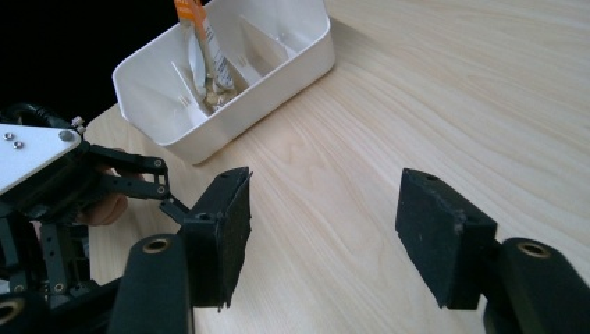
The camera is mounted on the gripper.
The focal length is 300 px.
How much more distant from the viewpoint is point column 311, row 135 than point column 17, row 121?

roughly 12.4 cm

Depth of the bin located at column 278, row 77 from the viewer?

roughly 31.7 cm

Judge whether point column 156, row 74 lies more than 29 cm away from the camera. Write 1 for yes and 0 for no.

1

Tell me the distance from the viewpoint to the packet located at column 201, row 48.

roughly 31.7 cm

